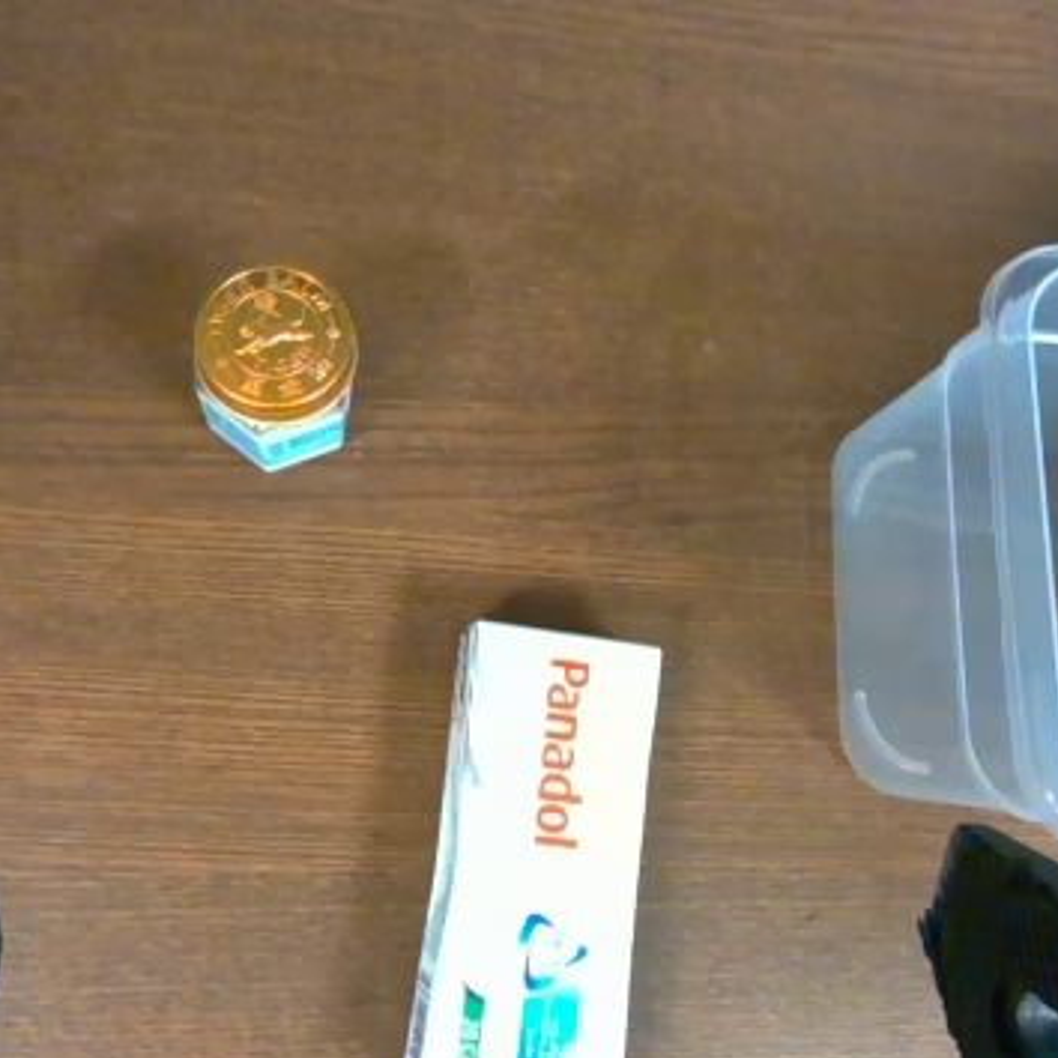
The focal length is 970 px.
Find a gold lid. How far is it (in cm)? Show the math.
Location: (273, 345)
Edges: (195, 343), (357, 343)
Span in pixels = 357 − 195 = 162 px
Actual span ≈ 3.9 cm
Depth = focal length × actual span / span in pixels = 970 × 3.9 / 162 = 23.4 cm
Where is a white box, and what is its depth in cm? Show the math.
Location: (518, 1014)
Edges: (441, 848), (638, 865)
Span in pixels = √((638 − 441)² + (865 − 848)²) = 198 px
Actual span ≈ 4.9 cm
Depth = focal length × actual span / span in pixels = 970 × 4.9 / 198 = 24.0 cm
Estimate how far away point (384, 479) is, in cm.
28.8
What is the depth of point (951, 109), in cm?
34.9
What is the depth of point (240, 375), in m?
0.236
